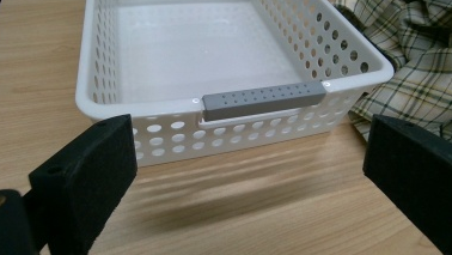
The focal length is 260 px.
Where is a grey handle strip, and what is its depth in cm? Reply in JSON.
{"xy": [263, 98], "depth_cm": 15.3}
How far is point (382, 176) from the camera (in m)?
0.086
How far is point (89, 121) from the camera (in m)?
0.229
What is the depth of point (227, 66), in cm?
29.4
